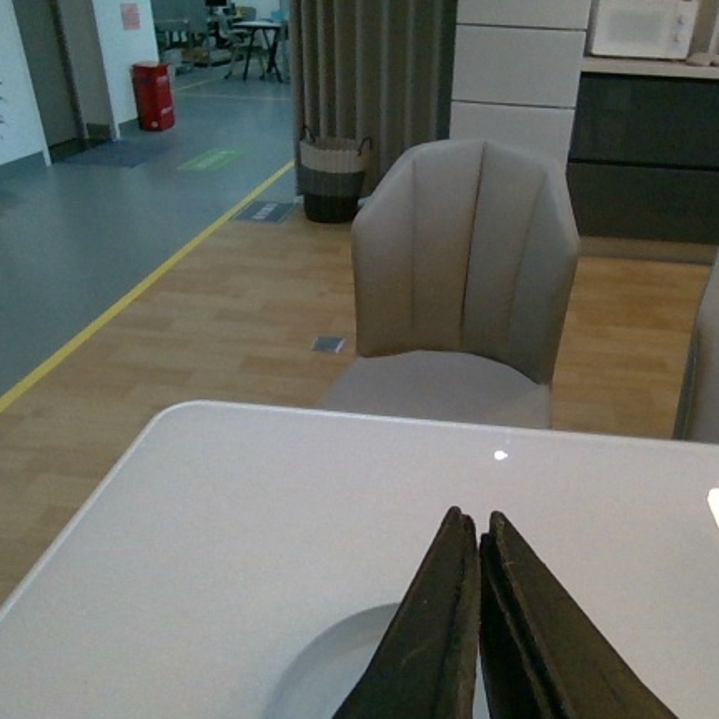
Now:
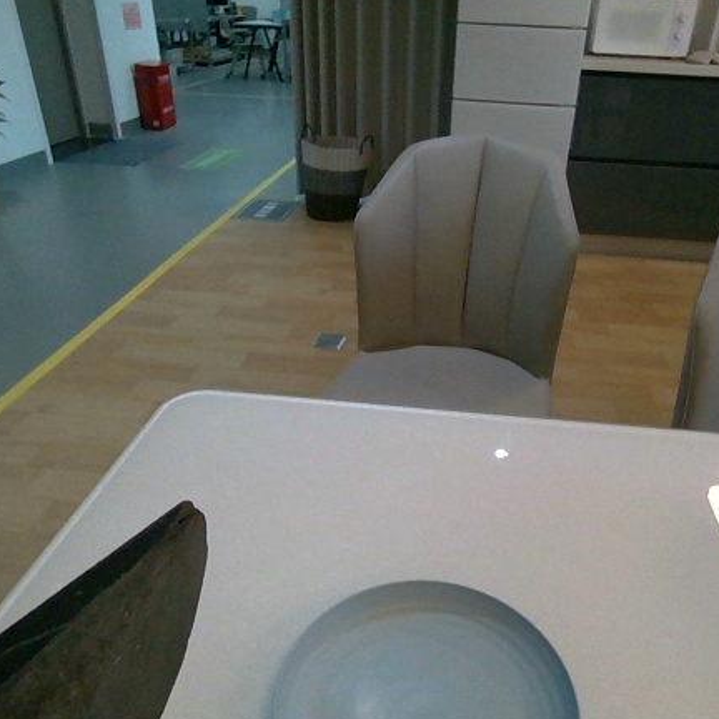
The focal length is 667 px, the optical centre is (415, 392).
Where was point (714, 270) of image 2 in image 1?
[716, 276]
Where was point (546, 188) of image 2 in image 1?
[546, 193]
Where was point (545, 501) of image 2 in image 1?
[544, 515]
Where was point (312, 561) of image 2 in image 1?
[305, 579]
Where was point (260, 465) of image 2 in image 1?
[254, 477]
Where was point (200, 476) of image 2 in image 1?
[192, 489]
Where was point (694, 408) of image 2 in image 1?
[696, 416]
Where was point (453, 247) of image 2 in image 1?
[452, 251]
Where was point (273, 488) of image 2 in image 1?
[267, 502]
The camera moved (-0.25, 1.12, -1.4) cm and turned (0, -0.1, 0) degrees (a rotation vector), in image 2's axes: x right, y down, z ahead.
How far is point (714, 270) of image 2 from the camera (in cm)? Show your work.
Same point in image 1: (716, 276)
Lens distortion: small
Corrected for the turn = (716, 276) rotated by (0, 0.1, 0) degrees = (717, 276)
Parallax in y = 276 - 270 = 6 px, too small to triangulate
Estimated depth ≈ 106.9 cm
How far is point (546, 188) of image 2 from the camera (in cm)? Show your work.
Same point in image 1: (546, 193)
Lens distortion: small
Corrected for the turn = (546, 193) rotated by (0, 0.1, 0) degrees = (547, 193)
Parallax in y = 193 - 188 = 5 px, too small to triangulate
Estimated depth ≈ 115.4 cm
